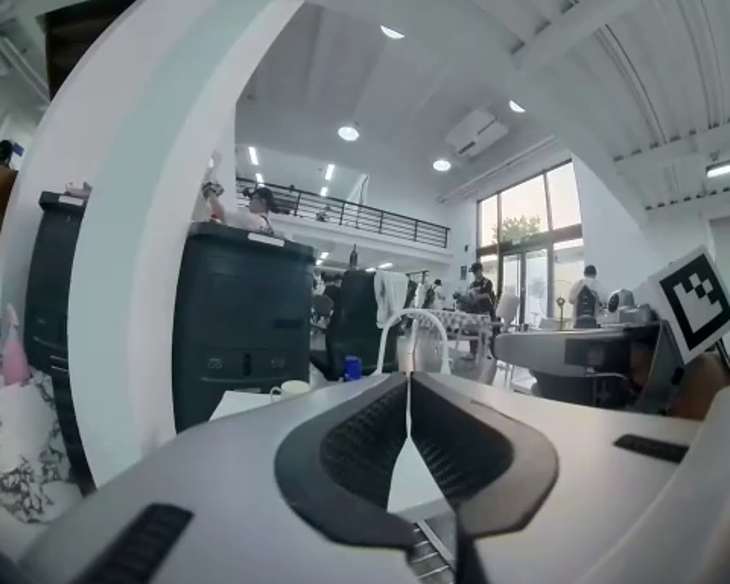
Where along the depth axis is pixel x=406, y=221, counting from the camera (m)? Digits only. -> 6.618
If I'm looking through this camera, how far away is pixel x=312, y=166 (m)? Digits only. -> 6.028
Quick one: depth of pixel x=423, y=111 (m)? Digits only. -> 4.105
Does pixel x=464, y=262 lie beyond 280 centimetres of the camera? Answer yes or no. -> Yes
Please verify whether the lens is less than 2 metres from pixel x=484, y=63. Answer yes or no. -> Yes
